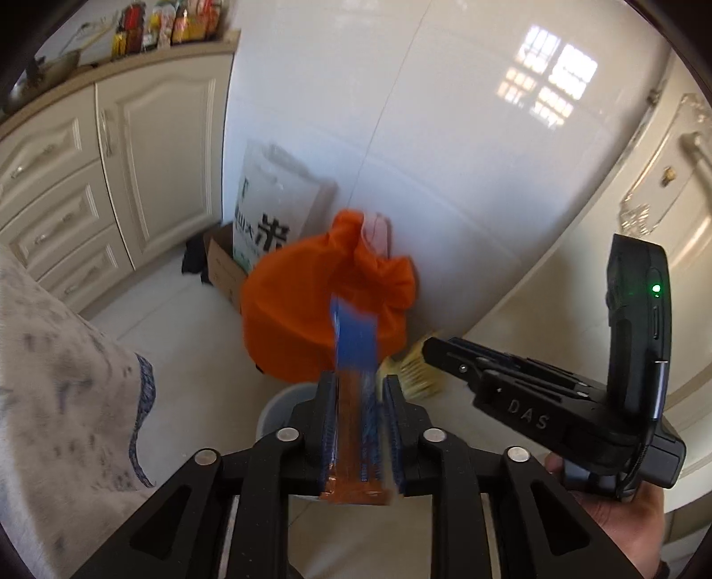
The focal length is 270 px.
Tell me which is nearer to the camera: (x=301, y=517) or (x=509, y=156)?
(x=509, y=156)

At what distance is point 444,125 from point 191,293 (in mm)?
914

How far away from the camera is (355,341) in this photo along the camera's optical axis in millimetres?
141

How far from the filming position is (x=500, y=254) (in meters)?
0.47

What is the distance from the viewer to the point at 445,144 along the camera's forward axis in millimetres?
407

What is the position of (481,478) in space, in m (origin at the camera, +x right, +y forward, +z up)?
(0.035, 0.063, -0.047)

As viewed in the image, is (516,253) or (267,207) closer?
(516,253)

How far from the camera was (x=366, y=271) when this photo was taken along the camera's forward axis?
1.853 feet

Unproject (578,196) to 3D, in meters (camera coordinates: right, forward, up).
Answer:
(0.351, 0.313, 0.185)

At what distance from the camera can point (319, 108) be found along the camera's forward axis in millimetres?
492

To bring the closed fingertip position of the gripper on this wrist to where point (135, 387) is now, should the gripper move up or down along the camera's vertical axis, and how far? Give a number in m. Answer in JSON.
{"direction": "down", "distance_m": 0.044}

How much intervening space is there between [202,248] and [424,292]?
2.599 feet

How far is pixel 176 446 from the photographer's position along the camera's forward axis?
0.60 metres

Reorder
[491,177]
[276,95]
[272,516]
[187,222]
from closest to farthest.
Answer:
[272,516], [491,177], [276,95], [187,222]

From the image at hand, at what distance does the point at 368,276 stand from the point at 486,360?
1.421ft

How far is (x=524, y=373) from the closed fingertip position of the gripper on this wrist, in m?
0.12

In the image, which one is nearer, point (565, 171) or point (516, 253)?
point (565, 171)

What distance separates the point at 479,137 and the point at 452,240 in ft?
0.70

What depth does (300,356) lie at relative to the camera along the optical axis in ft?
1.76

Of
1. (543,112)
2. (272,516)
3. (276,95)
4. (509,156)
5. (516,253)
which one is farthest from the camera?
(276,95)

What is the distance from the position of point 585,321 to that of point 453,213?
314 millimetres

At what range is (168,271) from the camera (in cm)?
87.7

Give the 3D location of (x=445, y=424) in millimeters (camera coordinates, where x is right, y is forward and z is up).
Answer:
(219, 640, -281)

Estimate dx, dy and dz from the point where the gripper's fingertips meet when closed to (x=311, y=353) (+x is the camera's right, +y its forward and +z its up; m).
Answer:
(-0.088, 0.399, -0.044)

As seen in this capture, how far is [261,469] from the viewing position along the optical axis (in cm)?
6.1

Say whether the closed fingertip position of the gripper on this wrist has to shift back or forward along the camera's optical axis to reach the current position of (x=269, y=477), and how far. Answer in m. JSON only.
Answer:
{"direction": "back", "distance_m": 0.072}

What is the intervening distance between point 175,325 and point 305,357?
561mm
